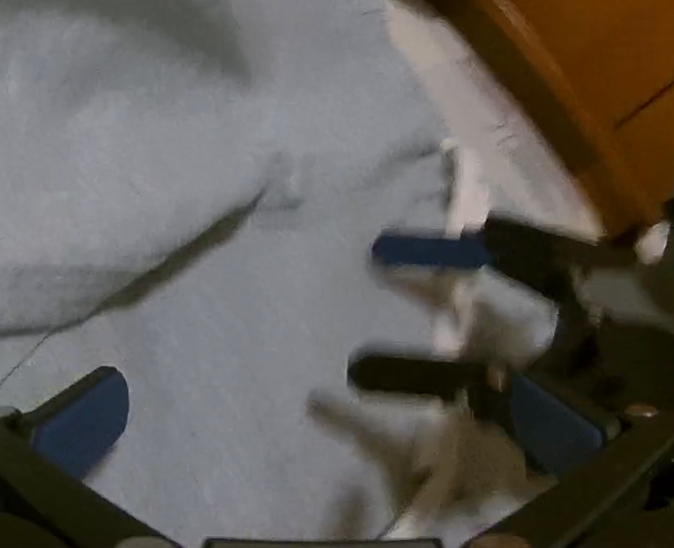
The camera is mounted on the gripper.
How far are the light blue garment located at column 5, row 140 and the surface at column 559, row 273 from each other (centimeters)? 25.0
How far are the surface at column 193, row 493 and the surface at column 378, row 62 from each other (centimeters)? 28.6
How far are the surface at column 555, row 104 and the surface at column 543, row 400 from each other (centimeters)? 67.3
How far are the surface at column 175, row 57 and the surface at column 138, row 179 from each other (centimeters)? 6.5
Which one is closer up, the light blue garment located at column 5, row 140 or the surface at column 378, row 62? light blue garment located at column 5, row 140
